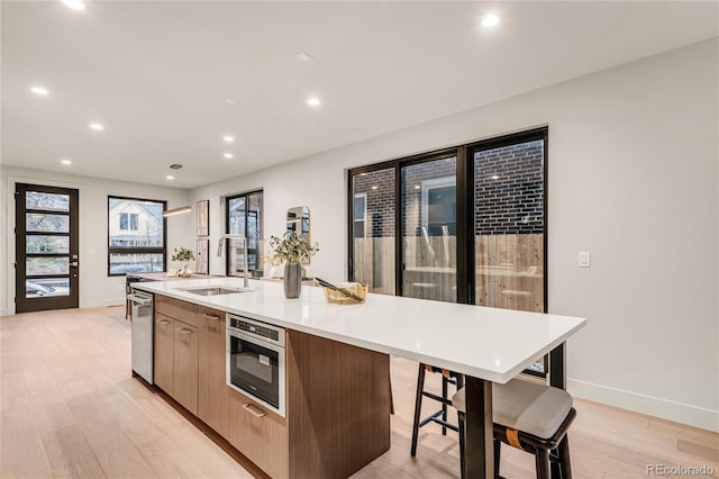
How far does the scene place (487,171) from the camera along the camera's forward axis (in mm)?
3588

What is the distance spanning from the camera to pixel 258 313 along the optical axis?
176cm

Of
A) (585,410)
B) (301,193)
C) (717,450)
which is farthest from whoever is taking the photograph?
(301,193)

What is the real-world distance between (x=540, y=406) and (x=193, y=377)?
204cm

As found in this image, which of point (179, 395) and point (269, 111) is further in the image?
point (269, 111)

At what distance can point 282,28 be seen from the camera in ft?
7.39

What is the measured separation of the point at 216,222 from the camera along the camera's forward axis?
7551 mm

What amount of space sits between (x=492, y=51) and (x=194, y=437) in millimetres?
3230

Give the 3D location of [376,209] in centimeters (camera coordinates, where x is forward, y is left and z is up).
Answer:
(462, -22, 38)

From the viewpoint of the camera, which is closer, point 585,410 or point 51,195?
point 585,410

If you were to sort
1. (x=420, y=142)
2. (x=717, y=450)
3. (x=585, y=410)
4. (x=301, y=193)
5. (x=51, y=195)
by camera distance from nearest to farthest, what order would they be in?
1. (x=717, y=450)
2. (x=585, y=410)
3. (x=420, y=142)
4. (x=301, y=193)
5. (x=51, y=195)

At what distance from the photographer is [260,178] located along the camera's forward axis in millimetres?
6352

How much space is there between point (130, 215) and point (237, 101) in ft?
18.8

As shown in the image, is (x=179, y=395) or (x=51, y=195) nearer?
(x=179, y=395)

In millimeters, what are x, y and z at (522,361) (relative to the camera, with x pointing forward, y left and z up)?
(1050, -479, -357)

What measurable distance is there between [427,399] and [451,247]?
5.28 ft

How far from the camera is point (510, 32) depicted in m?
2.30

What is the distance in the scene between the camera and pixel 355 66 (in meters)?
2.73

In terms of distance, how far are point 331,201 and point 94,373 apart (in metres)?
3.21

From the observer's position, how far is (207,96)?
325cm

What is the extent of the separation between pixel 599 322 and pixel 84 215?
837 cm

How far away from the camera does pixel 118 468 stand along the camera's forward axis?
1.92 m

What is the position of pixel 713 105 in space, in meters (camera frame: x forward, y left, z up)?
(2.36, -2.34, 0.88)
